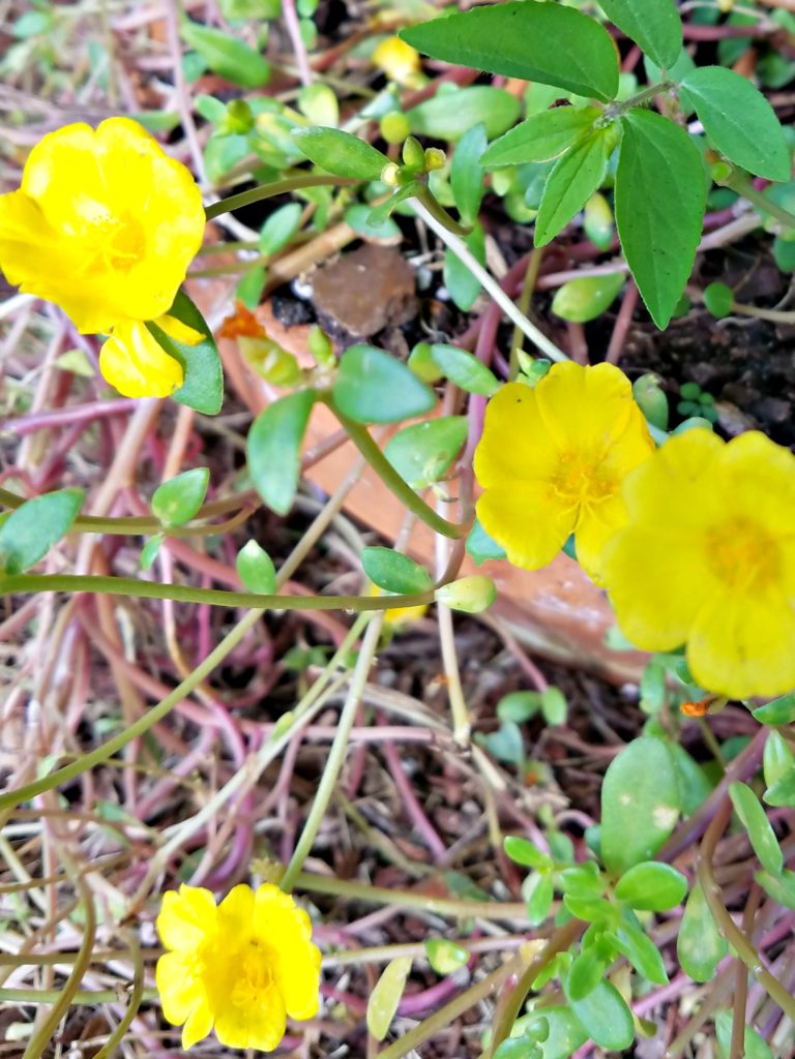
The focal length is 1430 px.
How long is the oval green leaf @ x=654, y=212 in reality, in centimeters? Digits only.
2.9

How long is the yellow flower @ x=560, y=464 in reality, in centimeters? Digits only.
3.2

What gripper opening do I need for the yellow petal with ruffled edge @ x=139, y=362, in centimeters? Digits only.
1.2

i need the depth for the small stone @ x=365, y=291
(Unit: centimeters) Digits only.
26.5

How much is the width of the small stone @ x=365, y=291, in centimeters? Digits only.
1.6

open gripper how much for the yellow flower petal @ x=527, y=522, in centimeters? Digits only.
1.4

